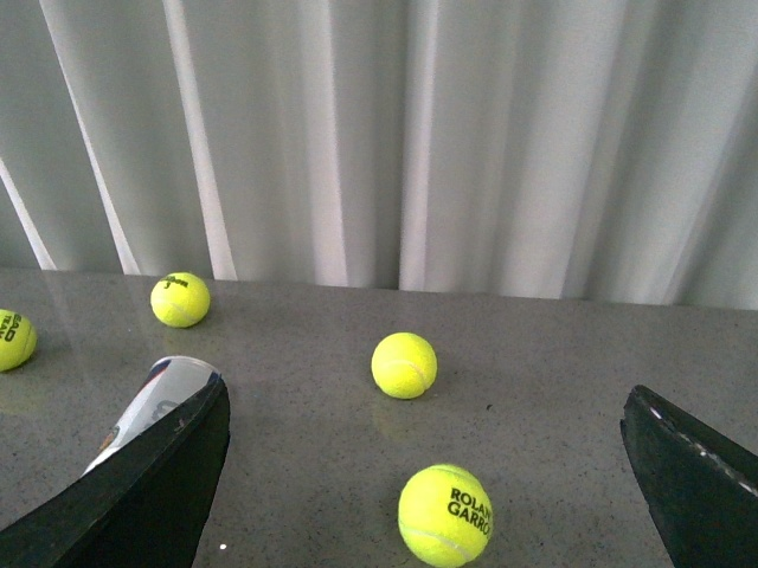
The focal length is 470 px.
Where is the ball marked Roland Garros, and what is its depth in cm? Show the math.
Position in the image: (447, 515)
Opposite edges: (398, 515), (493, 515)
Size in the image = 493 - 398 = 95 px
Actual size: about 6.4 cm
Depth = focal length * actual size / size in the image = 470 * 6.4 / 95 = 31.7 cm
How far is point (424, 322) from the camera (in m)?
0.621
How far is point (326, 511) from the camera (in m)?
0.375
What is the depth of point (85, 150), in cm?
61.5
